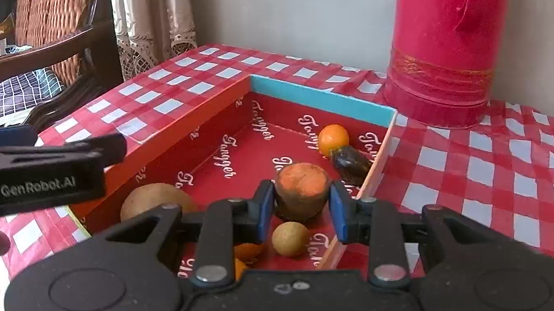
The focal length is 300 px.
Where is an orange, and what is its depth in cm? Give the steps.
Pixel: (333, 137)
Edges: (318, 147), (345, 129)
Apparent span = √((345 - 318)² + (147 - 129)²) = 32 px
Actual span ≈ 3.2 cm
Distance from the camera = focal length × actual span / apparent span = 300 × 3.2 / 32 = 30.0 cm
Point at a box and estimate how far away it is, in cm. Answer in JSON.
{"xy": [263, 124], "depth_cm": 35.1}
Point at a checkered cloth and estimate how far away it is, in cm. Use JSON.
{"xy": [552, 183], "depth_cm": 24.4}
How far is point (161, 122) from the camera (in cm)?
35.7
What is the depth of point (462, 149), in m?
0.31
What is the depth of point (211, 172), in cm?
27.8
